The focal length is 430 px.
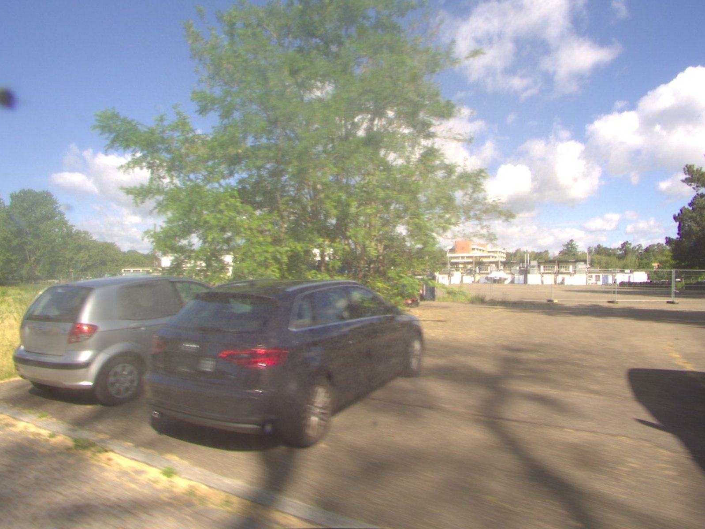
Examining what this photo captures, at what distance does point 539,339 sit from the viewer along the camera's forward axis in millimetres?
9232

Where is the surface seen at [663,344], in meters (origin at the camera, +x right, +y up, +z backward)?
(6.09, -1.50, -8.77)

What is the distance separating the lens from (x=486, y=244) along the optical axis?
15580 mm

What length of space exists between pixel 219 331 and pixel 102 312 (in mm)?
2231

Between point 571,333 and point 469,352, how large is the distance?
3736mm

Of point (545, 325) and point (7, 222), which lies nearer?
point (545, 325)

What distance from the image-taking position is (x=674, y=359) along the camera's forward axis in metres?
7.42

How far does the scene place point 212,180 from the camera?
1068cm

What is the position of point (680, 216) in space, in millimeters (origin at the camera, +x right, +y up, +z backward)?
(45259, 6388, -62262)

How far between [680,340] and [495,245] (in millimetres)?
6844

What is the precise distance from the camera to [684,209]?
2429 inches

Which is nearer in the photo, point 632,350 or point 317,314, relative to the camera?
point 317,314

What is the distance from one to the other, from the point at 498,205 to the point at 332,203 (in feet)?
25.3

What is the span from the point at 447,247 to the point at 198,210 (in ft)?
22.1

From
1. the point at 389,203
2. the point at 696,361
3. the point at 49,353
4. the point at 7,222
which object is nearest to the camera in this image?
the point at 49,353

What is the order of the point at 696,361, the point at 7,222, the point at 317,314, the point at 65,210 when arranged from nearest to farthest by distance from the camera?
the point at 317,314 → the point at 696,361 → the point at 7,222 → the point at 65,210

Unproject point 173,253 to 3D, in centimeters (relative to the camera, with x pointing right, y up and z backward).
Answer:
(-446, 27, -1059)

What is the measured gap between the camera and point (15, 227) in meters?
46.8

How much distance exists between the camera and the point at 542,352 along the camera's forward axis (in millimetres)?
7867

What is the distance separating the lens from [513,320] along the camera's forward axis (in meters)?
12.6

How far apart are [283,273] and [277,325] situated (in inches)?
256

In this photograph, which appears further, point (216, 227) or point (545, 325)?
point (545, 325)

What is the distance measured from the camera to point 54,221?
49.4 metres
